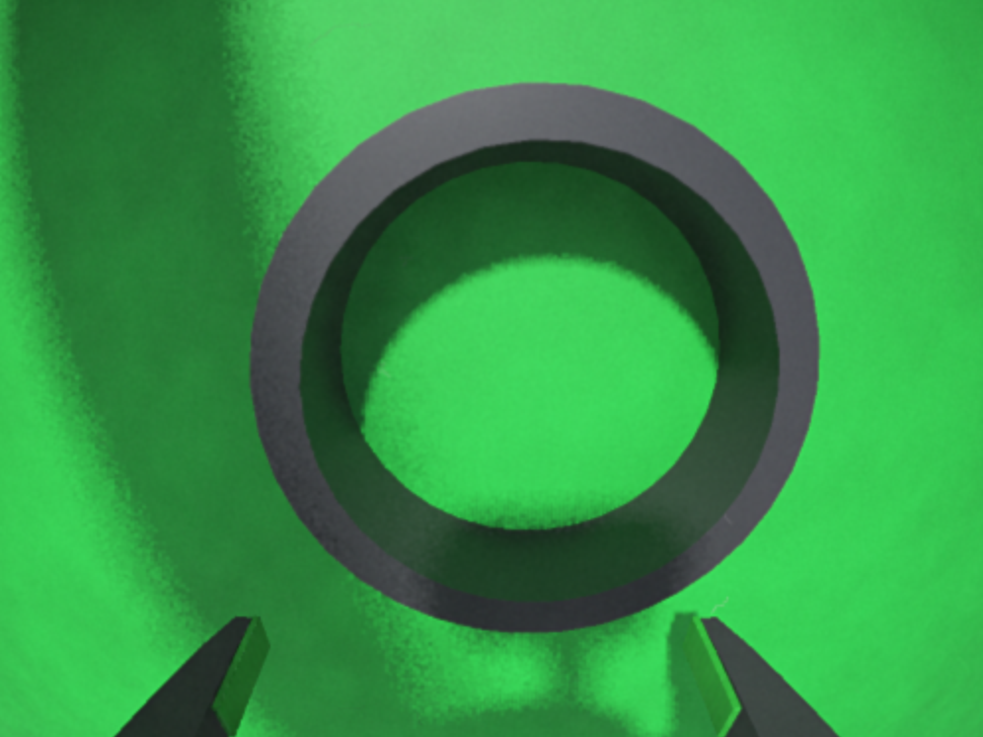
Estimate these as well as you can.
(1) Along the approach direction, how far must the gripper still advance to reach the spot at pixel (484, 662)?
Solution: 1.4 centimetres
(2) Which way should the end effector shift to line up with the roll of tape located at (630, 534), left or right?
A. right
B. left
Solution: A
(3) Estimate how far the spot at pixel (484, 662) sits to the left or right of the gripper tips.
Solution: 0.2 centimetres to the right
(4) lateral delta fingertips to the spot at pixel (488, 303)
Solution: 0.3 centimetres to the right
